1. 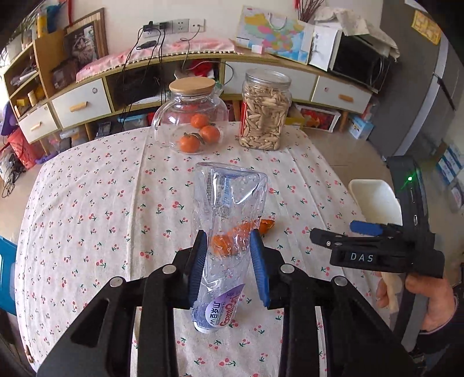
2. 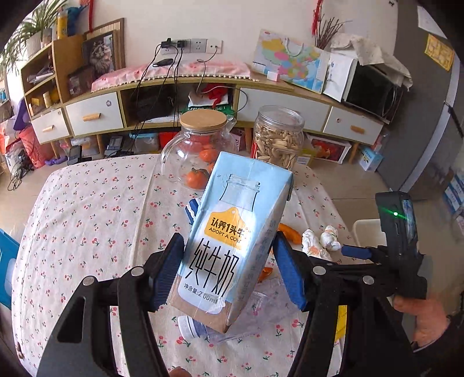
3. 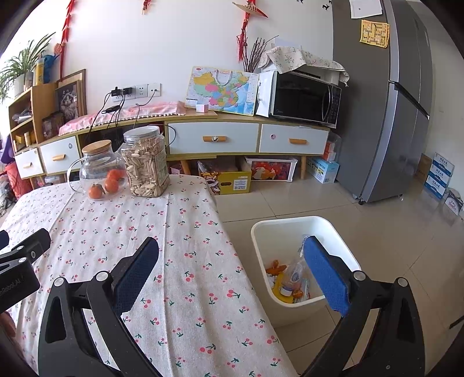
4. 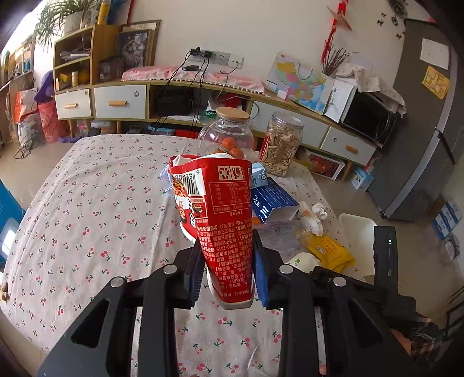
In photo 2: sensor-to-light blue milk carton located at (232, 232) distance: 10.2cm
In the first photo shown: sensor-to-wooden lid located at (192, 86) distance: 26.2cm
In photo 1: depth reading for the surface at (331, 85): 73.3cm
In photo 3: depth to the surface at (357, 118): 88.7cm
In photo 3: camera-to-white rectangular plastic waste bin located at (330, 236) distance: 40.4cm
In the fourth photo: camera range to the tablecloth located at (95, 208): 27.1cm
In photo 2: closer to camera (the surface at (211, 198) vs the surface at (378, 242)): The surface at (211, 198)
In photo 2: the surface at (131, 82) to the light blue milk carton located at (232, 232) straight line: 86.3cm
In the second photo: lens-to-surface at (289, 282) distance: 7.9cm
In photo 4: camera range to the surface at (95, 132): 82.7cm
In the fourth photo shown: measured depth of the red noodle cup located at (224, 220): 8.8cm
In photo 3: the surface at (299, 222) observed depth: 43.6cm
